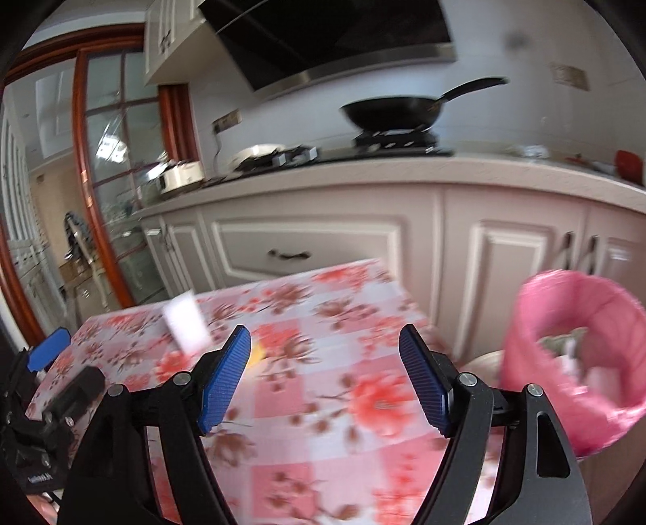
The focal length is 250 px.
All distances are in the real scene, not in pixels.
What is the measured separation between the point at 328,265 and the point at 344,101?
761 millimetres

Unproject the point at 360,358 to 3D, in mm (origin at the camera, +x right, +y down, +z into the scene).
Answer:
(42, 108, 279)

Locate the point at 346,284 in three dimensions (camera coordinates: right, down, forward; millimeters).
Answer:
(38, 30, 440)

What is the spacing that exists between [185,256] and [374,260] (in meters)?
0.860

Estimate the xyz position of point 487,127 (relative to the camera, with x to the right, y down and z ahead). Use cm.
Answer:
(59.8, -51.5, 66.3)

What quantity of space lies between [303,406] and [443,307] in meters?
0.382

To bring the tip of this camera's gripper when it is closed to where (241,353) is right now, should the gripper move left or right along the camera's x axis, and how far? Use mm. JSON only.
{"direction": "left", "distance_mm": 39}

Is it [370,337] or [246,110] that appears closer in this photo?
[370,337]

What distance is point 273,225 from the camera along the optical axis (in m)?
0.626

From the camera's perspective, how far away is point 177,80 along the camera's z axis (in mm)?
1115

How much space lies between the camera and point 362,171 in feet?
1.358

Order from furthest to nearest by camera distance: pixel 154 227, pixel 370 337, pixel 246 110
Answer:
pixel 246 110 > pixel 154 227 > pixel 370 337

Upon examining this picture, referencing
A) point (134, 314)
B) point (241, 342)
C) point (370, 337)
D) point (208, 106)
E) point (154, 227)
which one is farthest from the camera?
point (208, 106)

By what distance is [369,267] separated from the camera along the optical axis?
0.483 m

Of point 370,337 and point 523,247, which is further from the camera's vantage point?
point 523,247

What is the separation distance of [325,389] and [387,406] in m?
0.070

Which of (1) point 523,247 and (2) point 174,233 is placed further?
(2) point 174,233

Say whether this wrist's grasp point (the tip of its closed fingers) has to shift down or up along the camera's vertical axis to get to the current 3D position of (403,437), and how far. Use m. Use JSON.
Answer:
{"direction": "down", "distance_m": 0.116}

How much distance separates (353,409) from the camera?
0.217m

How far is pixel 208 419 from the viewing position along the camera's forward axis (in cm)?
6.4

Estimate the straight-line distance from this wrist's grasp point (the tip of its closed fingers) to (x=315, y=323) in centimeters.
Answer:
22.9

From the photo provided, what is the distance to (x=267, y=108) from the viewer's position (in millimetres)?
1068

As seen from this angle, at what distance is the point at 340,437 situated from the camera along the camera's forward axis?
18.9 cm

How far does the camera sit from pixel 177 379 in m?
0.070

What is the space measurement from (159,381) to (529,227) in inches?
25.15

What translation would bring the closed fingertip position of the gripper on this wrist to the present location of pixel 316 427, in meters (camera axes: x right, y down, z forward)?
(-0.009, 0.118, 0.074)

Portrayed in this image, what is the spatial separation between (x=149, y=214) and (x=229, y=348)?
1.246 meters
